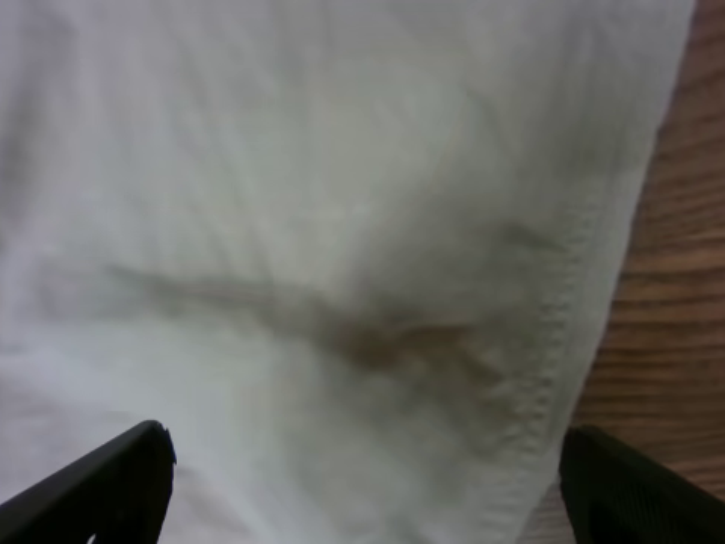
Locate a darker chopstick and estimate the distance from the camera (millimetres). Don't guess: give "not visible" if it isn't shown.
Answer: not visible
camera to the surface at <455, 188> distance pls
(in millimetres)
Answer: Roughly 177 mm.
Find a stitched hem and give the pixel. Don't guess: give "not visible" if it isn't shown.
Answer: <574, 333>
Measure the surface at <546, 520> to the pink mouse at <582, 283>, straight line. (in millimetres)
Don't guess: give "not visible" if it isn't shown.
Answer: not visible
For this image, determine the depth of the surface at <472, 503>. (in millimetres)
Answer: Roughly 203 mm.
